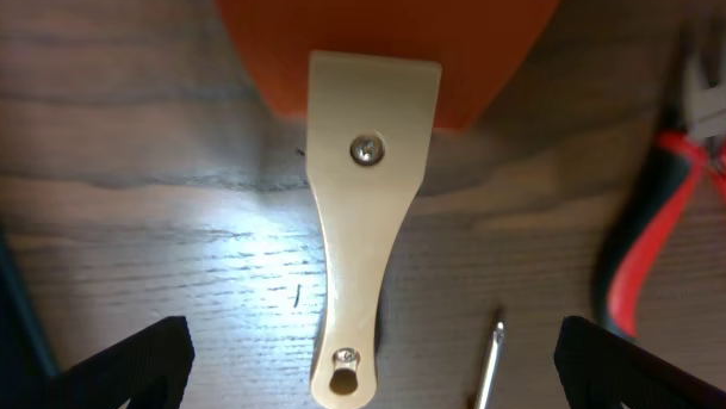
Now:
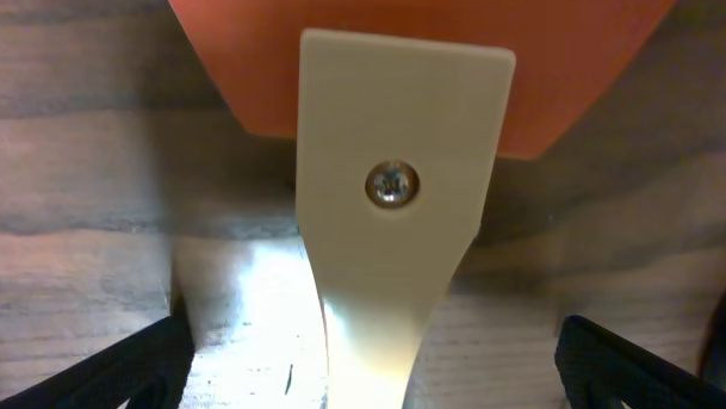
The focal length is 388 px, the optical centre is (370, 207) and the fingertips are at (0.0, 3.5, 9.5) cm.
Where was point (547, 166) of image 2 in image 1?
[473, 140]
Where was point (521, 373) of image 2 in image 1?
[464, 292]
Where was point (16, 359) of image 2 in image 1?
[101, 280]
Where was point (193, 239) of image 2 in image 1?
[231, 190]
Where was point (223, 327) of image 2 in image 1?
[250, 256]
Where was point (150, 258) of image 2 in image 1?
[200, 204]
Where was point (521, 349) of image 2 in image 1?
[463, 272]
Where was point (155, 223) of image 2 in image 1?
[204, 179]
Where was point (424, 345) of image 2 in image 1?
[393, 265]
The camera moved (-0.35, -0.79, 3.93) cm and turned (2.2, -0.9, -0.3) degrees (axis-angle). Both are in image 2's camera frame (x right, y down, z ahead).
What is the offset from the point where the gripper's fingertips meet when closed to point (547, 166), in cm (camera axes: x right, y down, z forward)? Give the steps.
Match in image 1: (473, 140)
Lens distortion: small
With the camera's turn undone = (473, 140) rotated by (-2.2, 0.9, 0.3) degrees = (479, 156)
Disparity in x = 479 - 547 = -68 px
Pixels from centre = 479 - 370 = 109 px
Depth = (focal length * move right - pixels from centre * move ahead) / disparity = (388 * (-0.35) - 109 * 3.93) / (-68) = (-135.8 - 428.37) / (-68) = -564.17 / (-68) = 8.3 cm
Right of the camera = (x - centre x) * depth / focal length = (547 - 370) * 8.3 / 388 = 3.8 cm
Down from the camera = (y - centre y) * depth / focal length = (166 - 207) * 8.3 / 388 = -0.9 cm
From the fingertips = (right, down, depth) - fingertips = (3.8, -0.9, 8.3) - (0.0, 3.5, 9.5) = (3.8, -4.4, -1.2) cm
Between the fingers? no
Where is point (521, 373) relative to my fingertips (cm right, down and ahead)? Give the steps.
Match in image 1: (464, 292)
Lens distortion: small
With the camera's turn undone = (464, 292) rotated by (-2.2, 0.9, 0.3) degrees = (471, 309)
Disparity in y = 309 - 373 = -64 px
Pixels from centre = 309 - 207 = 102 px
Depth = (focal length * move down - pixels from centre * move ahead) / disparity = (388 * (-0.79) - 102 * 3.93) / (-64) = (-306.52 - 400.86) / (-64) = -707.38 / (-64) = 11.1 cm
Right of the camera = (x - centre x) * depth / focal length = (521 - 370) * 11.1 / 388 = 4.3 cm
Down from the camera = (y - centre y) * depth / focal length = (373 - 207) * 11.1 / 388 = 4.7 cm
From the fingertips = (right, down, depth) - fingertips = (4.3, 4.7, 11.1) - (0.0, 3.5, 9.5) = (4.3, 1.2, 1.6) cm
Between the fingers? no
